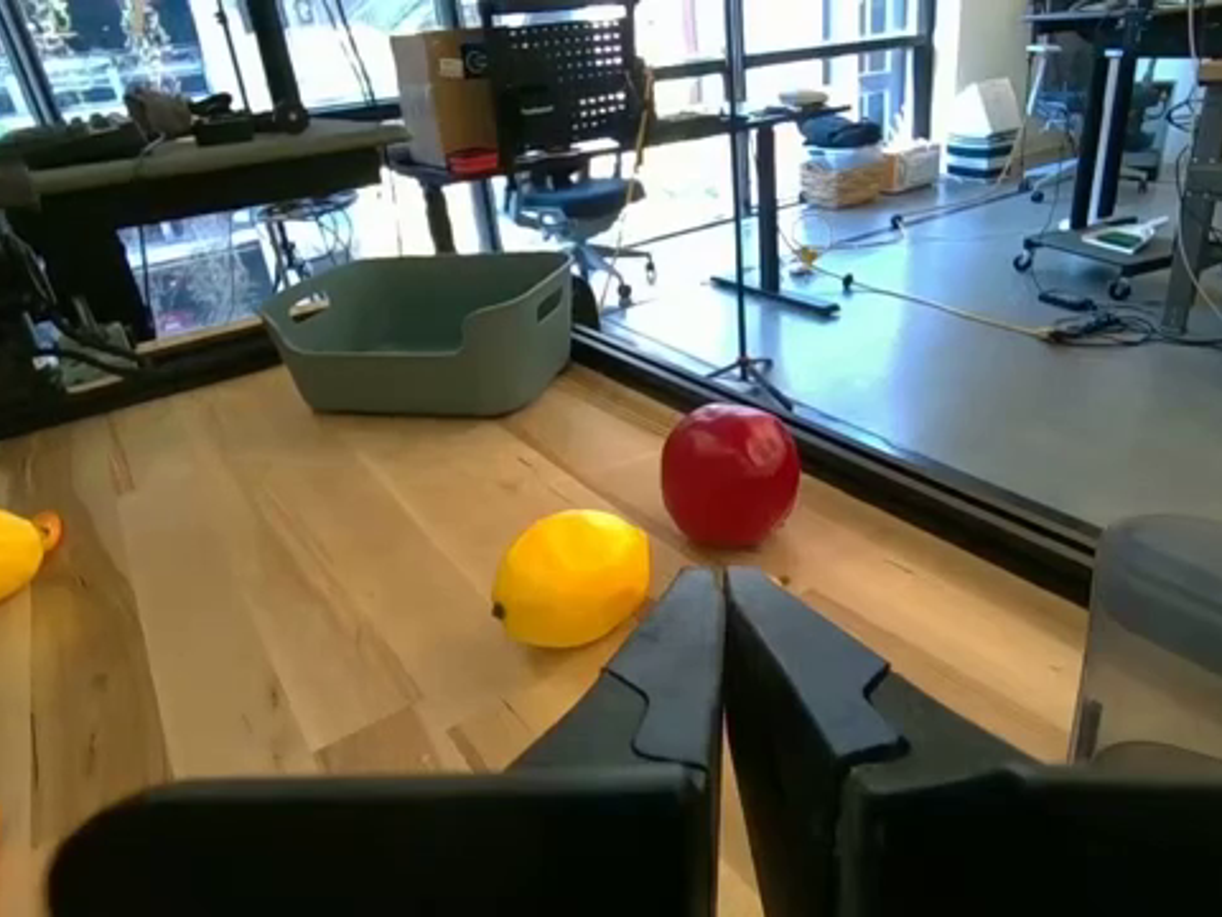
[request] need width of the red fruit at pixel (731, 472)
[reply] approx. 2.5in
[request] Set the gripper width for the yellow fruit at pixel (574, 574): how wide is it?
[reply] approx. 2.3in
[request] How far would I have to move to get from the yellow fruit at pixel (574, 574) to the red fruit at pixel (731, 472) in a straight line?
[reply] approx. 3.6in
